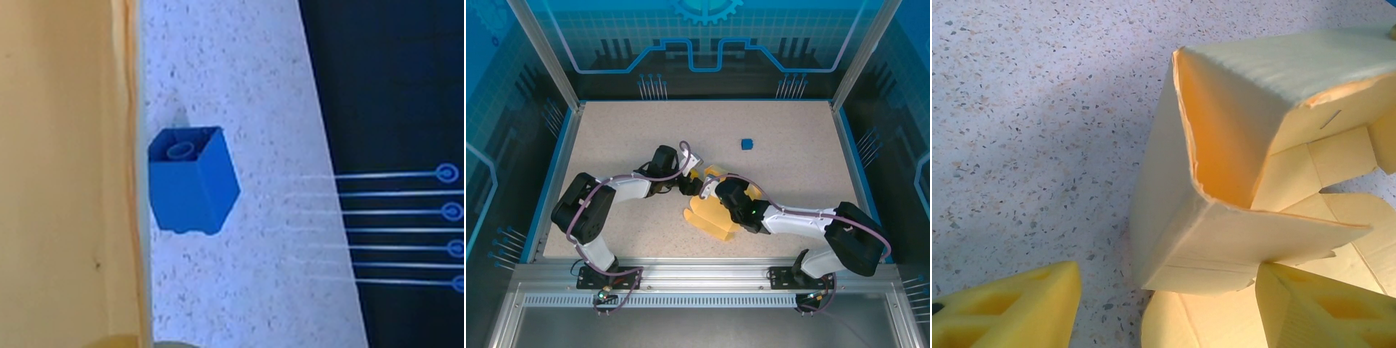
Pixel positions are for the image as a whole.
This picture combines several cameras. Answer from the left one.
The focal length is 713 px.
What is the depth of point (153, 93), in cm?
34.6
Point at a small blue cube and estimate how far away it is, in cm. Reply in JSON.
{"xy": [192, 180], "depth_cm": 31.7}
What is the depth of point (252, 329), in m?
0.43
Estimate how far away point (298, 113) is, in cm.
53.1
